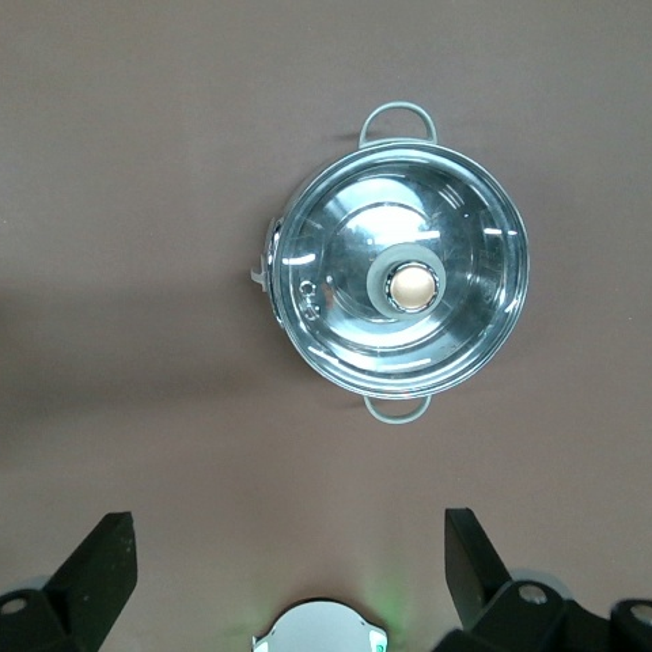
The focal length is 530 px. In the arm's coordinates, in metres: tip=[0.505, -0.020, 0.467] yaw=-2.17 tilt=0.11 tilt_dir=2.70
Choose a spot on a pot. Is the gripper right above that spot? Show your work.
Pot: at (393, 275)
Spot straight below the gripper: (303, 305)
Gap right in the image: about 0.076 m
Gap up in the image: about 0.038 m
Image right, in the arm's axes = (cos(yaw), sin(yaw)) = (cos(-2.17), sin(-2.17)) = (-0.564, -0.826)
Image up, in the arm's axes = (-sin(yaw), cos(yaw)) = (0.826, -0.564)
Move = gap right * image right + gap up * image up = 0.076 * (-0.564, -0.826) + 0.038 * (0.826, -0.564) = (-0.011, -0.084) m
Target = tip + move = (0.505, -0.020) + (-0.011, -0.084) = (0.494, -0.104) m
Distance to move = sqrt((-0.011)^2 + (-0.084)^2) = 0.085 m
Lined up (within 0.02 m)? 0.085 >= 0.02, so no
